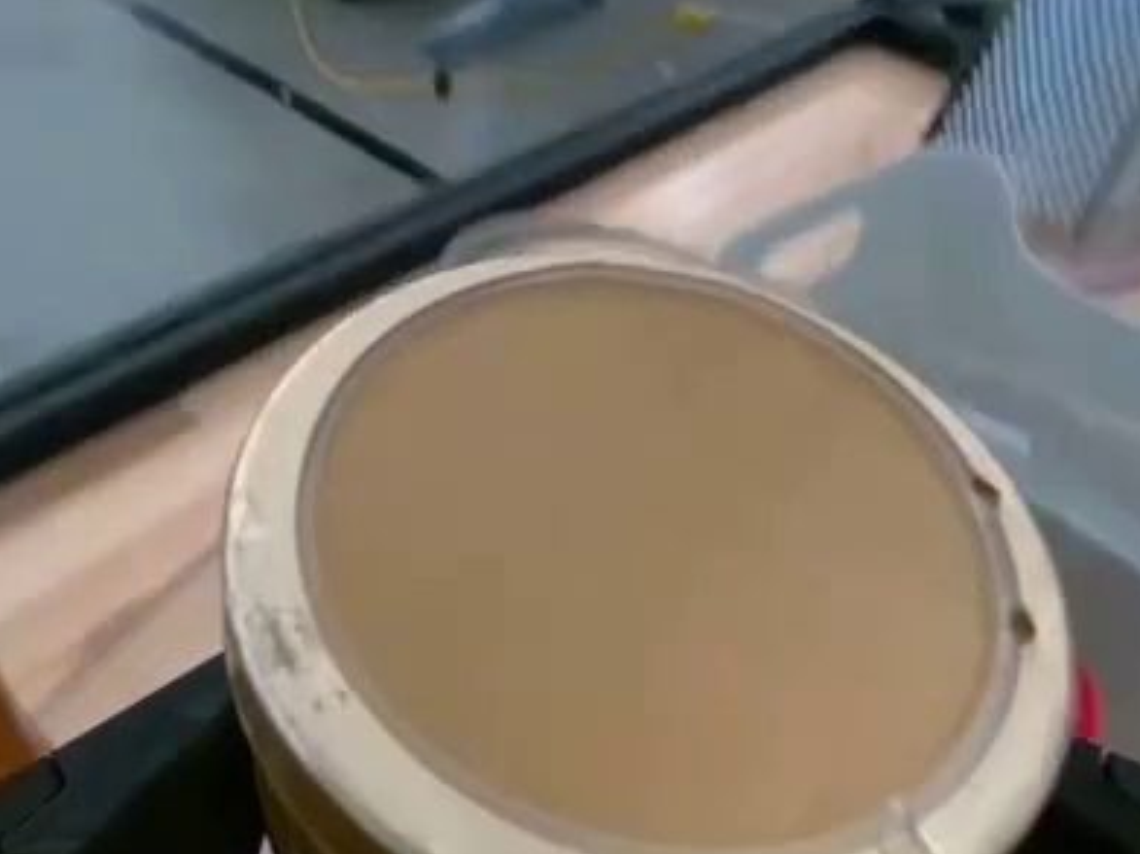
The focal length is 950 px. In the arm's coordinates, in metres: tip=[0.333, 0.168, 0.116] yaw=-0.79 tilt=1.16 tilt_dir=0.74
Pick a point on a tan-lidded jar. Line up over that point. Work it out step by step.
Tan-lidded jar: pixel (648, 616)
Spot straight below the gripper: (552, 689)
Error right in the picture ≈ -0.003 m
Error up in the picture ≈ -0.028 m (as if seen from straight overhead; perspective puts the point's pixel above the landing spot)
Picture right, in the arm's axes = (cos(yaw), sin(yaw)) = (cos(-0.79), sin(-0.79)) = (0.704, -0.710)
Picture up, in the arm's axes = (-sin(yaw), cos(yaw)) = (0.710, 0.704)
Move = error right × picture right + error up × picture up = -0.003 × (0.704, -0.710) + (-0.028) × (0.710, 0.704) = (-0.022, -0.018) m
Target = tip + move = (0.333, 0.168) + (-0.022, -0.018) = (0.311, 0.150) m
Distance to move = √((-0.022)² + (-0.018)²) = 0.028 m
Lined up already (within 0.02 m)? 0.028 ≥ 0.02, so no
